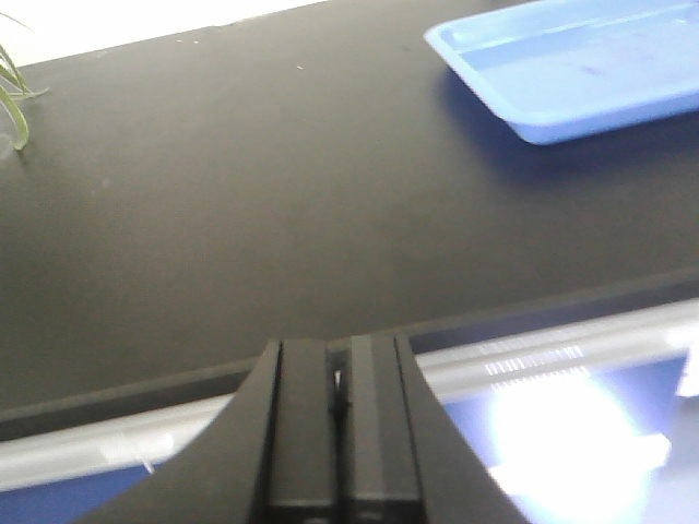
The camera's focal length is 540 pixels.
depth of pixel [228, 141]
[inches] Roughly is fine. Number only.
20
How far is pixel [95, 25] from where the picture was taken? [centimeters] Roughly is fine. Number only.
87
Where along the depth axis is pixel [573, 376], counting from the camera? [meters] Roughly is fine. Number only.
0.34
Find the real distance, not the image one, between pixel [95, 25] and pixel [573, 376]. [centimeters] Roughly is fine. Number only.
87
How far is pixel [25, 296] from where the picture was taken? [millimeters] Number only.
373
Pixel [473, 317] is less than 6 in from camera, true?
Nope.
